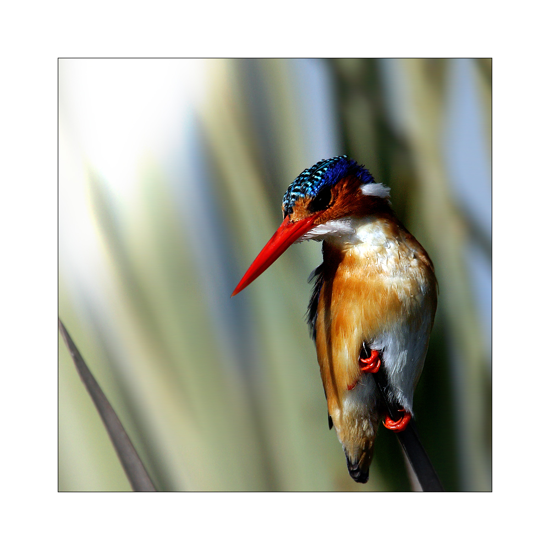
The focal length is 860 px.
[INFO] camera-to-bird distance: 25 centimeters
